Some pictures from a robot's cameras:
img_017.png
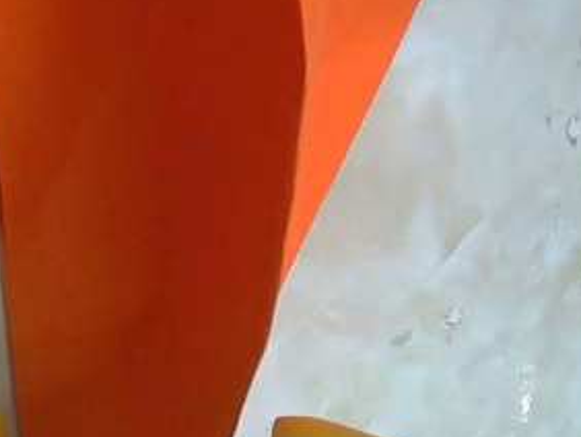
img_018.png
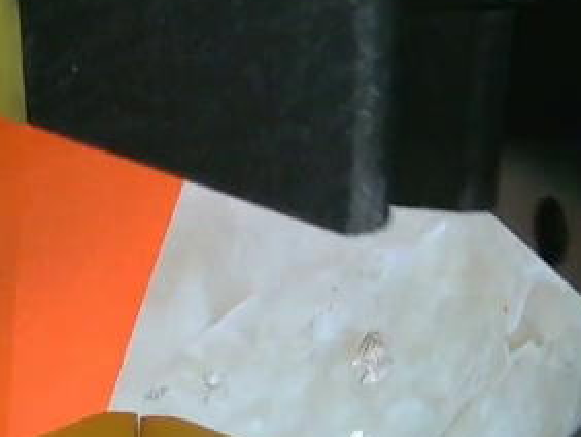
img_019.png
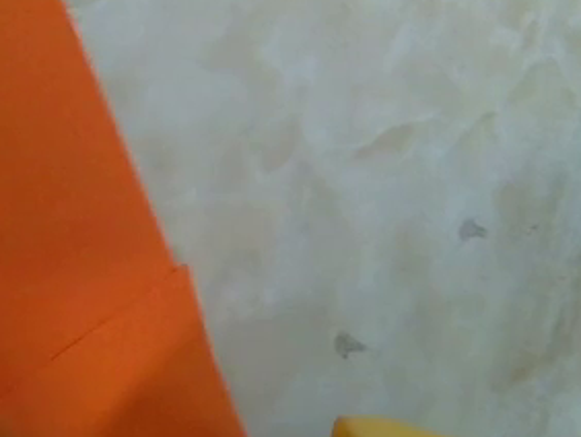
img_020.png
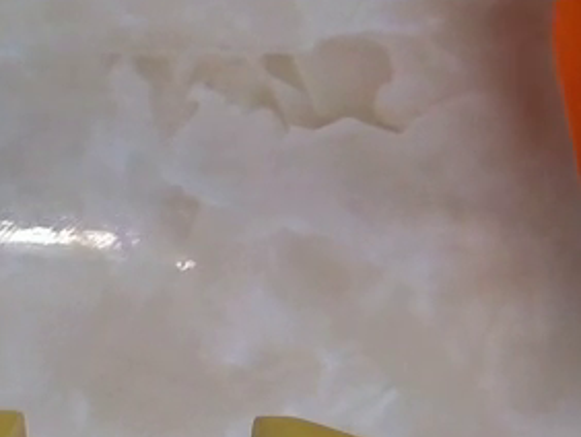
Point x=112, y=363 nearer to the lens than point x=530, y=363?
Yes.
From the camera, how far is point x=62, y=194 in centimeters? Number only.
20.0
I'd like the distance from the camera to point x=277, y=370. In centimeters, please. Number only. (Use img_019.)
17.6
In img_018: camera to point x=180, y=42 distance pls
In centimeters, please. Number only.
6.5
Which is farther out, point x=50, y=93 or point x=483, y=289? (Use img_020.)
point x=483, y=289
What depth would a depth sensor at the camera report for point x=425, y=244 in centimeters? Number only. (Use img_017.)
15.8
